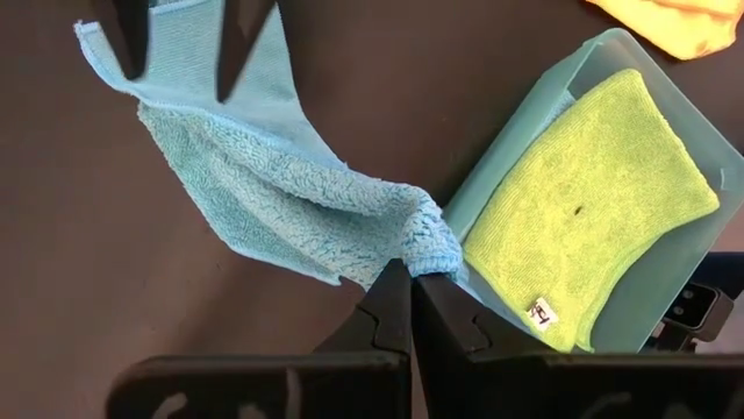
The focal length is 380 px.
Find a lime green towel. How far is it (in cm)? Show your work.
Location: (602, 186)
Endpoints: (509, 306), (669, 125)
Size in pixels = √((669 - 509)² + (306 - 125)²) = 242 px
Physical size ≈ 19.0 cm
Distance from the camera = focal length · physical size / size in pixels = 380 · 19.0 / 242 = 29.8 cm
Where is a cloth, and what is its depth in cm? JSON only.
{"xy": [688, 27], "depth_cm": 34.8}
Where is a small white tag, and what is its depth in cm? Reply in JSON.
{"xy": [543, 318], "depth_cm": 29.4}
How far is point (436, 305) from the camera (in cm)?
7.6
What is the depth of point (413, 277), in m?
0.093
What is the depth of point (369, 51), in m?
0.297
